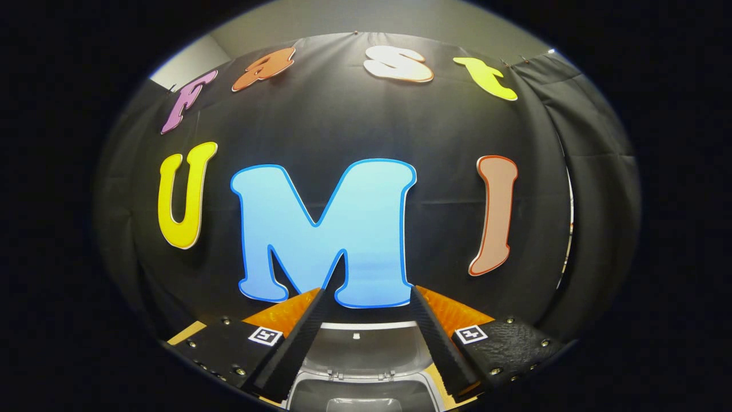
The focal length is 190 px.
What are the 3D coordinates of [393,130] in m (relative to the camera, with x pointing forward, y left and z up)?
(0.310, -0.050, 0.170)

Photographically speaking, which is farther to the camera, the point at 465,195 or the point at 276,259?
the point at 465,195

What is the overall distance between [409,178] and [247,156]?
31.9 centimetres

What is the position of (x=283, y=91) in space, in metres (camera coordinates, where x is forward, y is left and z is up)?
(0.307, 0.196, 0.319)

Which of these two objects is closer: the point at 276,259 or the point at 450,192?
the point at 276,259

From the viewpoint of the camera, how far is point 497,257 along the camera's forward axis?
333 millimetres

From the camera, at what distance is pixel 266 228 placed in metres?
0.28

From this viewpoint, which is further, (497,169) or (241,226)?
(497,169)

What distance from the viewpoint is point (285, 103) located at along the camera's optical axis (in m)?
0.31

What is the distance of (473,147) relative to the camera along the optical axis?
1.039 ft

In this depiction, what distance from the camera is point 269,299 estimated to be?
0.28 metres

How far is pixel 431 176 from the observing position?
0.31m

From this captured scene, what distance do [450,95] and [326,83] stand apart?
0.962 feet

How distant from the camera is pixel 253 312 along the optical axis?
0.30 m

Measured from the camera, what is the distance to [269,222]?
28.2 centimetres

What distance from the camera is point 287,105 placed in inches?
12.03

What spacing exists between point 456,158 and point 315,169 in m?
0.27

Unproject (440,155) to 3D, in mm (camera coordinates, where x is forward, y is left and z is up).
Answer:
(312, -138, 118)

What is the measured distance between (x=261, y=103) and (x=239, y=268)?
1.367 ft

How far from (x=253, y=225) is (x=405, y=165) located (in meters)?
0.30

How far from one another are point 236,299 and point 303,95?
54.6 cm
